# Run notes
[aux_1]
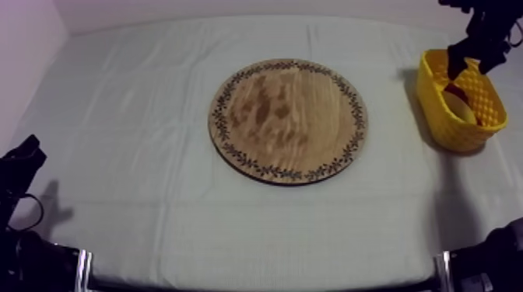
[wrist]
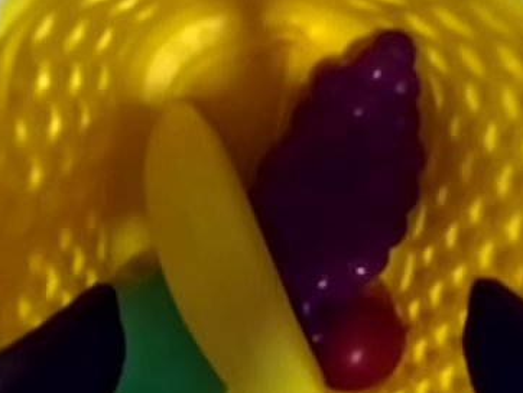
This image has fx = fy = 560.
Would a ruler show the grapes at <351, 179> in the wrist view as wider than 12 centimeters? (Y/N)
N.

